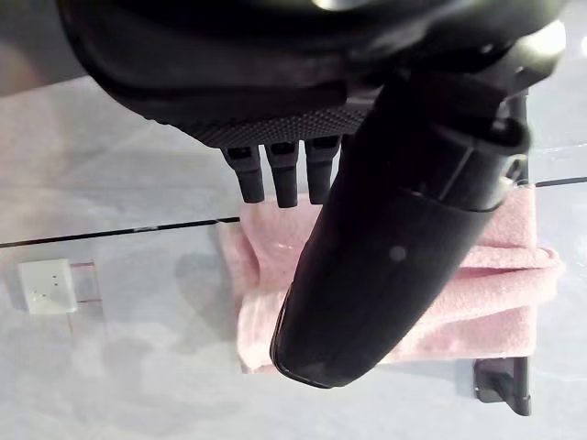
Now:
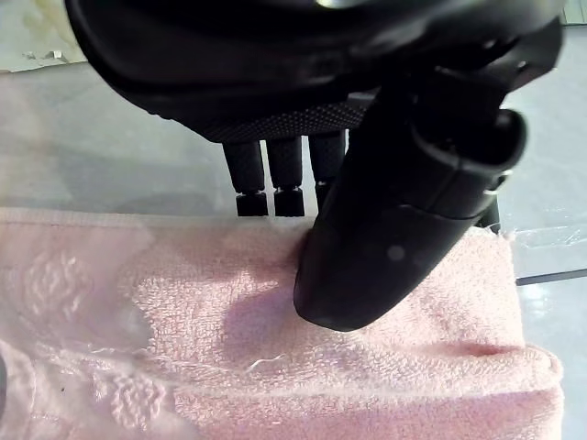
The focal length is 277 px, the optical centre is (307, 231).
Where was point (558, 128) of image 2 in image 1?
[567, 74]
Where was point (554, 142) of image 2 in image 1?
[562, 84]
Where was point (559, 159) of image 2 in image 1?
[565, 97]
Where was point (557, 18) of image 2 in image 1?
on the gripper
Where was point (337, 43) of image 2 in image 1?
on the gripper
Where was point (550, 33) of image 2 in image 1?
on the gripper
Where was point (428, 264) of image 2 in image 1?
on the gripper
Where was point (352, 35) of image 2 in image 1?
on the gripper
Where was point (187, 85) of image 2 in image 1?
on the gripper
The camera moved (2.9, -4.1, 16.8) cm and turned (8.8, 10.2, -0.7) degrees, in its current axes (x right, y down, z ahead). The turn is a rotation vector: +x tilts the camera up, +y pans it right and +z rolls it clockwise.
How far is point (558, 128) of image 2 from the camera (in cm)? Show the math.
In image 1: (567, 74)
Lens distortion: small
Without the rotation = (567, 74) rotated by (-8.8, -10.2, 0.7) degrees = (476, 144)
Shift in x = 476 - 558 = -82 px
Pixels from centre = 476 - 307 = 169 px
Depth = (focal length · move right - pixels from centre · move ahead) / shift = (277 · 2.9 - 169 · 16.8) / (-82) = (803.3 - 2839.2) / (-82) = -2035.9 / (-82) = 24.8 cm
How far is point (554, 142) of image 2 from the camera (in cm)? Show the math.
In image 1: (562, 84)
Lens distortion: small
Without the rotation = (562, 84) rotated by (-8.8, -10.2, 0.7) degrees = (473, 151)
Shift in x = 473 - 554 = -81 px
Pixels from centre = 473 - 307 = 166 px
Depth = (focal length · move right - pixels from centre · move ahead) / shift = (277 · 2.9 - 166 · 16.8) / (-81) = (803.3 - 2788.8) / (-81) = -1985.5 / (-81) = 24.5 cm
